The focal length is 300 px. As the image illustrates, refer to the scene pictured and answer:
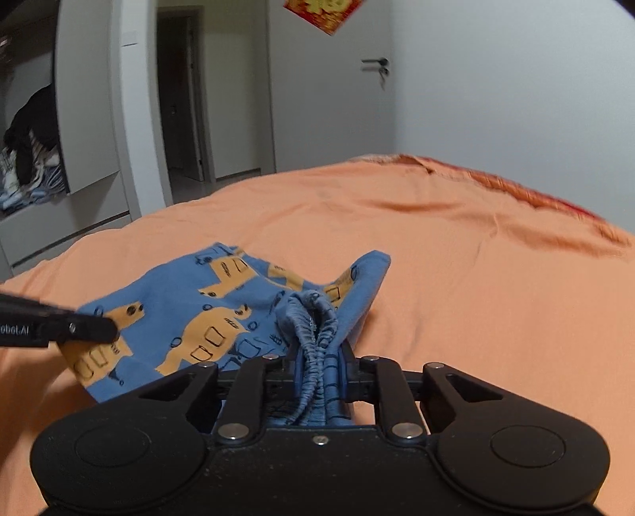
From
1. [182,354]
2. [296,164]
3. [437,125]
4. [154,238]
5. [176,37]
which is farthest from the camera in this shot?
[176,37]

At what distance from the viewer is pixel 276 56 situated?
159.1 centimetres

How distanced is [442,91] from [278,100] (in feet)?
3.52

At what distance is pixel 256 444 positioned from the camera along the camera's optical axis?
52mm

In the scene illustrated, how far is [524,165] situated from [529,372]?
60.55 inches

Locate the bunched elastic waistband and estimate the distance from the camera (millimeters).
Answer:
(313, 317), 149 millimeters

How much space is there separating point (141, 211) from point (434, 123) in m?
1.77

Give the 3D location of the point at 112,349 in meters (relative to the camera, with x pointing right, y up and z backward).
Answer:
(-0.148, -0.053, -0.165)

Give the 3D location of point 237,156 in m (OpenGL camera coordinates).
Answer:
(-0.957, 1.306, -3.027)

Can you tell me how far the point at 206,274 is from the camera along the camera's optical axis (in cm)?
24.6

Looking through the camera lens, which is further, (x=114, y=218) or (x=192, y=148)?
(x=192, y=148)

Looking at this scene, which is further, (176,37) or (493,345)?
(176,37)

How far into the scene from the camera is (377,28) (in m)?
1.33

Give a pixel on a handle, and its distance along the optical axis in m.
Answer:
[383,62], 1.429 m

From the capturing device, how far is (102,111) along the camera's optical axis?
1030mm

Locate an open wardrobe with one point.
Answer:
[28,138]

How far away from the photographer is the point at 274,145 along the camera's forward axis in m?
1.94

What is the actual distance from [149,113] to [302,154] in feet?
3.45

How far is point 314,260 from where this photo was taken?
0.32 m

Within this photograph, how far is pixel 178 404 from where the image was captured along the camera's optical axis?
64mm
